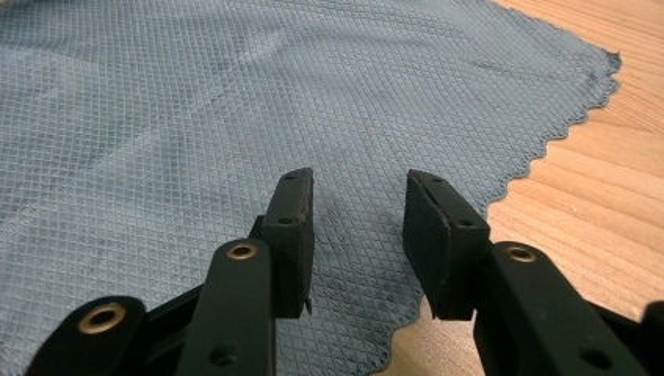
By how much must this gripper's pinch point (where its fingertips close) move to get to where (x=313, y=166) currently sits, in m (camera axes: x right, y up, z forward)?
(-0.015, 0.014, 0.011)

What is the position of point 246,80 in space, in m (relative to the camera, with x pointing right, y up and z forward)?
(-0.036, 0.045, 0.143)

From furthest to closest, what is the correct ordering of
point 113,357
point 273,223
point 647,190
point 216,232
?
1. point 647,190
2. point 216,232
3. point 273,223
4. point 113,357

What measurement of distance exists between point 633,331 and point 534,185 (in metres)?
0.072

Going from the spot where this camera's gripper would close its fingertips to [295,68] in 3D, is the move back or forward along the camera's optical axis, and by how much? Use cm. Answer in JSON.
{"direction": "forward", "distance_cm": 3.6}

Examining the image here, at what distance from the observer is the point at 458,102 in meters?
0.140

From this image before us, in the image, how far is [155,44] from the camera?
0.154m

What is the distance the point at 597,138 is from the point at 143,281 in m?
0.166

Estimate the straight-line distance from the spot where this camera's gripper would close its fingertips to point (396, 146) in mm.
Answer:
31

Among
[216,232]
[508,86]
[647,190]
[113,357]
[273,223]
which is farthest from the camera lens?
[508,86]

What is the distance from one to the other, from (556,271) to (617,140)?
10.5cm

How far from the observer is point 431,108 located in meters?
0.138

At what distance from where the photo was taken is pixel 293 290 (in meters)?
0.072

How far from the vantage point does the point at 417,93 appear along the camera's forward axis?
142 mm

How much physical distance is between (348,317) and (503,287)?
49 millimetres

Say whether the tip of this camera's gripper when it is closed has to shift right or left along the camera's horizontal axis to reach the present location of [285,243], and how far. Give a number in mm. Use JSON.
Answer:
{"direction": "left", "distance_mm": 18}

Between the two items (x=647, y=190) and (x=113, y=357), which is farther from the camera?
(x=647, y=190)

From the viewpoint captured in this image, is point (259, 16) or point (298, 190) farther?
point (259, 16)

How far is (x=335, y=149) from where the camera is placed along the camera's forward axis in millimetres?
127

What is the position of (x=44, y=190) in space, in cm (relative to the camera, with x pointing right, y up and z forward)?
(-9.9, -0.1, 11.6)

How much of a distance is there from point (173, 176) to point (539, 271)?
0.368ft

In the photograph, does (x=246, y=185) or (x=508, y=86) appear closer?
(x=246, y=185)

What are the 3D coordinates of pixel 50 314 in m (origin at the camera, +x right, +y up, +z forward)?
(-0.074, -0.033, 0.089)

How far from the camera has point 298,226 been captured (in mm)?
70

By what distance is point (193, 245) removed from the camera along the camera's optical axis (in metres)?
0.102

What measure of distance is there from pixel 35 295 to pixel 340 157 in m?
0.102

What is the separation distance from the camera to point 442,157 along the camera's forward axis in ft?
0.413
